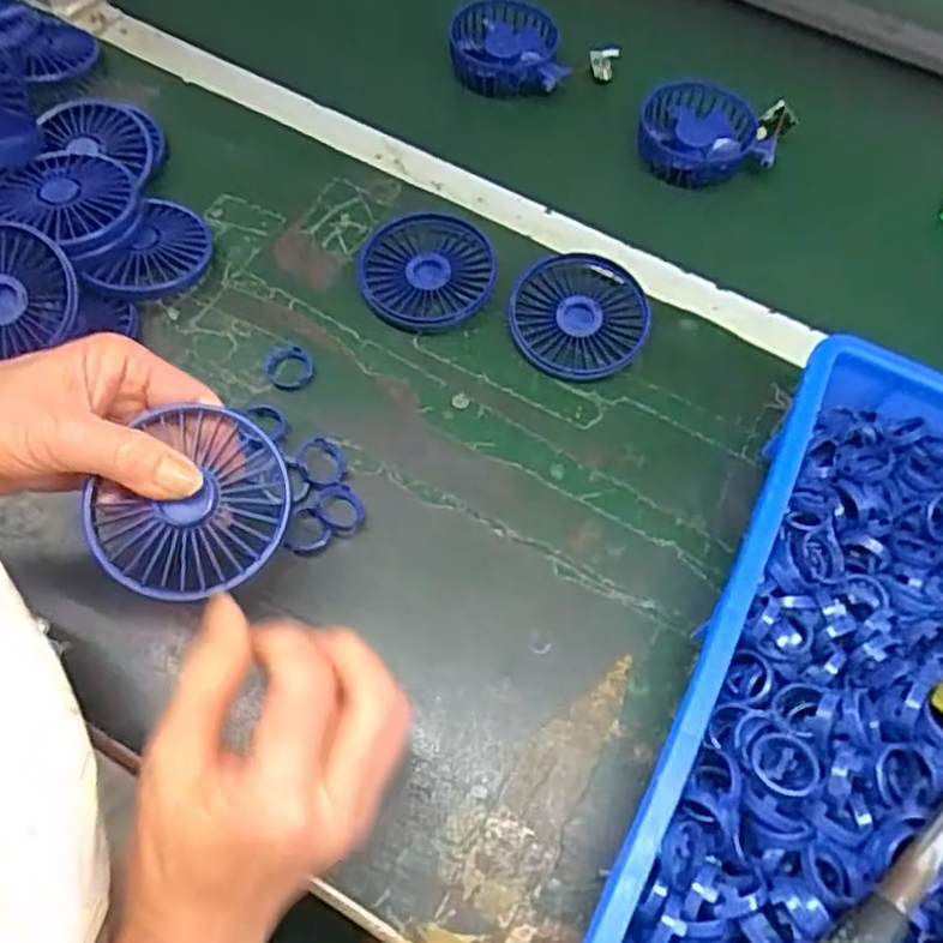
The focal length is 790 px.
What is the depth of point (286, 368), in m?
0.485
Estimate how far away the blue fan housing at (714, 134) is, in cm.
63.3
